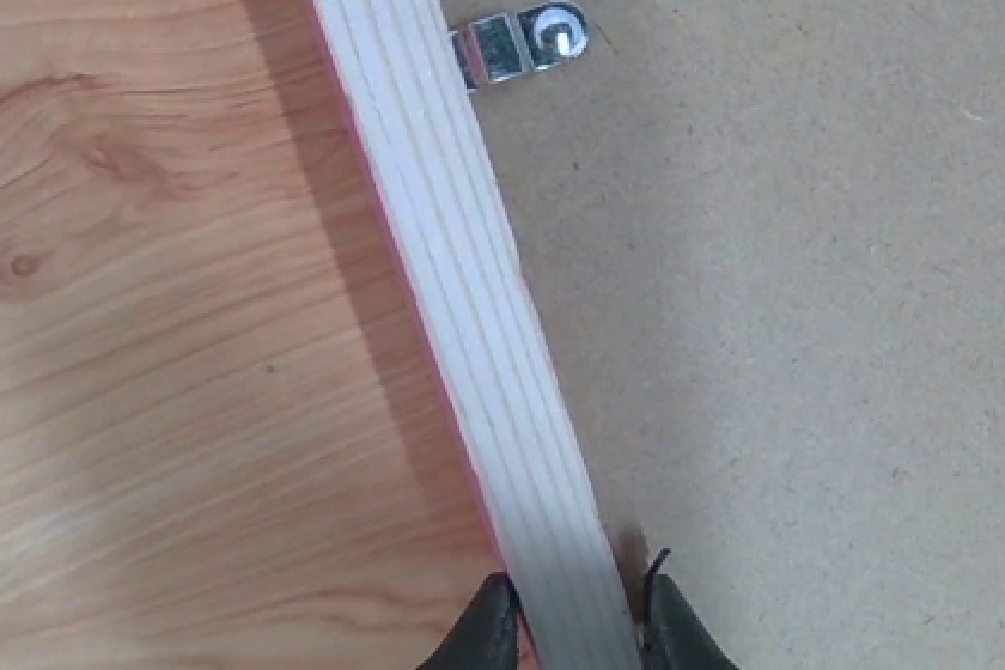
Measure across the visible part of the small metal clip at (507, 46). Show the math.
Actual size ≈ 1.8 cm
Edges: (457, 59), (587, 26)
Apparent size = √((587 - 457)² + (59 - 26)²) = 134 px
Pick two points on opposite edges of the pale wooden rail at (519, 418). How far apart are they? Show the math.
Actual size ≈ 1.4 cm
Edges: (462, 438), (564, 403)
Apparent size = √((564 - 462)² + (438 - 403)²) = 108 px
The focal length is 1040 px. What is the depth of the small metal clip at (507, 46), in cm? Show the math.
Depth = focal length · actual size / apparent size = 1040 · 1.8 / 134 = 14.0 cm
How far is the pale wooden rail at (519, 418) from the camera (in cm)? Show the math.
Depth = focal length · actual size / apparent size = 1040 · 1.4 / 108 = 13.5 cm
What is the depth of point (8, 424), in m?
0.136
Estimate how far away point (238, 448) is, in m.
0.143
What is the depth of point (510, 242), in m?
0.135
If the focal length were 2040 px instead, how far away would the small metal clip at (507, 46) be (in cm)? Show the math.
Depth = focal length · actual size / apparent size = 2040 · 1.8 / 134 = 27.4 cm
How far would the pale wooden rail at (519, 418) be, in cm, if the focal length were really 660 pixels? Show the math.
Depth = focal length · actual size / apparent size = 660 · 1.4 / 108 = 8.6 cm
